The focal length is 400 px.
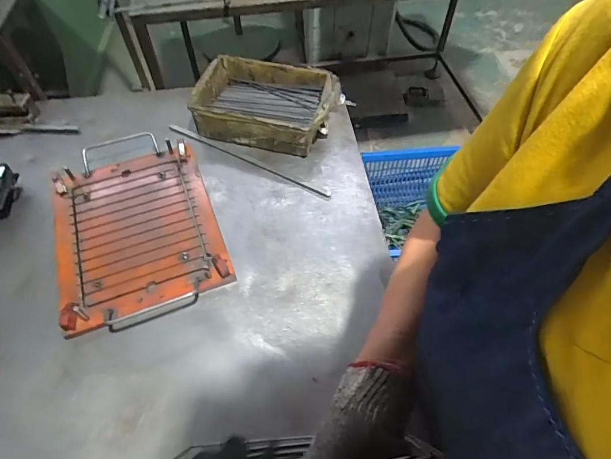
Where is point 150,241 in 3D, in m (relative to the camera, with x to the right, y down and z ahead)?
(-0.250, 0.020, 0.653)

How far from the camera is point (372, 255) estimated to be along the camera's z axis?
65.1cm

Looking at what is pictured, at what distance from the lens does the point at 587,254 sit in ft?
0.608

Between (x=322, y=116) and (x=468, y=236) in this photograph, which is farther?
(x=322, y=116)

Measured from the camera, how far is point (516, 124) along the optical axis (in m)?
0.262

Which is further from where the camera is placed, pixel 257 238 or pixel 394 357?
pixel 257 238

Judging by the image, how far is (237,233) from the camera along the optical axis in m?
0.663

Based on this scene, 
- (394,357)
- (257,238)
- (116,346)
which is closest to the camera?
(394,357)

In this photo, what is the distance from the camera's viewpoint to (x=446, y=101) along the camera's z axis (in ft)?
6.386

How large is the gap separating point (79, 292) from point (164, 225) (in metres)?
0.160

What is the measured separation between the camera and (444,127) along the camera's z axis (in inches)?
78.29

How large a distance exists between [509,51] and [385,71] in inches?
29.49

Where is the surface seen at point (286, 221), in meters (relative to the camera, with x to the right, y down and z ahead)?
(-0.032, -0.013, 0.688)

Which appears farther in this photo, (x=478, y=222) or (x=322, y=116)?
(x=322, y=116)

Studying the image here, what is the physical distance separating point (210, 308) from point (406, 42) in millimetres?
2146

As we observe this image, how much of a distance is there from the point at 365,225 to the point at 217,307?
10.85 inches

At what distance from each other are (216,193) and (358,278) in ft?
0.955

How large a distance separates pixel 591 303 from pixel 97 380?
55.4 centimetres

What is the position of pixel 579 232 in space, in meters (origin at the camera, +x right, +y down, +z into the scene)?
(0.127, 0.001, 0.188)

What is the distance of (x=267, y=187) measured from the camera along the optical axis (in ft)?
2.399

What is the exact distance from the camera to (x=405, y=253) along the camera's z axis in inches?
15.65

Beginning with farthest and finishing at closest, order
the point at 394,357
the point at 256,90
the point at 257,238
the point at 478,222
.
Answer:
the point at 256,90 → the point at 257,238 → the point at 394,357 → the point at 478,222

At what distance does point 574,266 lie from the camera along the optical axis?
190 mm
